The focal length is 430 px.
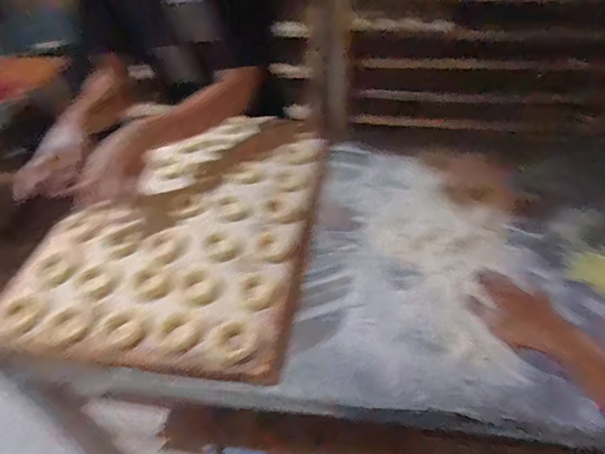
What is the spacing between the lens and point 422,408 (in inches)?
20.02

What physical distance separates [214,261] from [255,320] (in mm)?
136

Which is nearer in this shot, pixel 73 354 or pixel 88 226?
pixel 73 354

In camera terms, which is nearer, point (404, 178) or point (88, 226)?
point (88, 226)

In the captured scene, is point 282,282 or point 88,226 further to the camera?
point 88,226

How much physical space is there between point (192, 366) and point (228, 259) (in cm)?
18.2

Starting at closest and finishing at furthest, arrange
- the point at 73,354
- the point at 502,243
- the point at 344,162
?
the point at 73,354 < the point at 502,243 < the point at 344,162

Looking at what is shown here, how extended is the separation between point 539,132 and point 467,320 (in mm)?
359

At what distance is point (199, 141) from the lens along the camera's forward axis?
91.3cm

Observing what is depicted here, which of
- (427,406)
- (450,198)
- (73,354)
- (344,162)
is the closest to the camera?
(427,406)

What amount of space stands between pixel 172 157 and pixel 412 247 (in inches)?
20.70

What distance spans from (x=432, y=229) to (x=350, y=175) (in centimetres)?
21.7

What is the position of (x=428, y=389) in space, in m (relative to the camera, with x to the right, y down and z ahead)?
(0.157, 0.202, 0.524)

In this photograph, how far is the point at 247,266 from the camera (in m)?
0.666

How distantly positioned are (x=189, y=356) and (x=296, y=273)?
199mm

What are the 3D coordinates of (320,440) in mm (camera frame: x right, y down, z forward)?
(42, 502, 1002)

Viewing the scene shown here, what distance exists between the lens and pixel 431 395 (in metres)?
0.519

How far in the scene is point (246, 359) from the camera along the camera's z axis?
545 mm

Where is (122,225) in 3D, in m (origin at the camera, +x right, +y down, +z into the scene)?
(-0.303, -0.002, 0.732)

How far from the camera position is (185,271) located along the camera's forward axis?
65.4 cm

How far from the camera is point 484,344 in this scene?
55.7cm

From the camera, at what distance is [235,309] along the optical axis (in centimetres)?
61.1

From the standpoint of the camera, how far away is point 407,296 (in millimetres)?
632
